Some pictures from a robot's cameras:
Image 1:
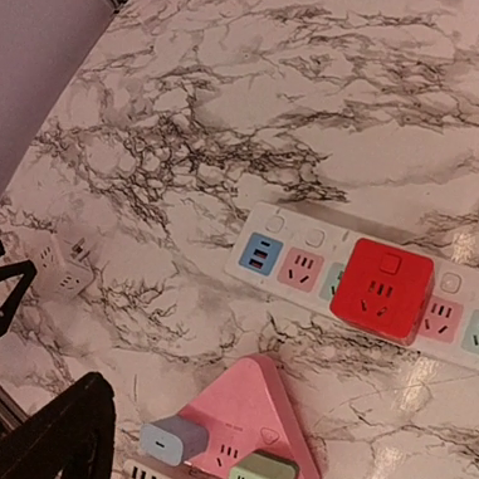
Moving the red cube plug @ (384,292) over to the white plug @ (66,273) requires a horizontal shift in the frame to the left.
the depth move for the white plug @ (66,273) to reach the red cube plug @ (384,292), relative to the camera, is closer
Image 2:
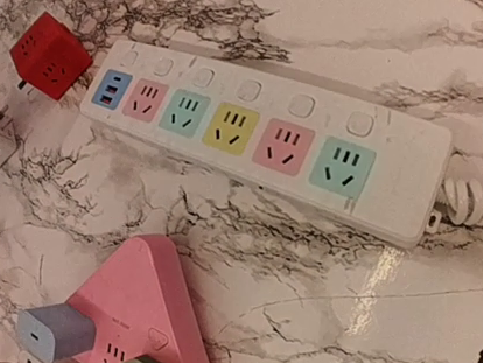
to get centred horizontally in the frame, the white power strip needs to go left.
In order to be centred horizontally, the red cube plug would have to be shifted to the right.
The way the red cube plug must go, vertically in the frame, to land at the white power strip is down.
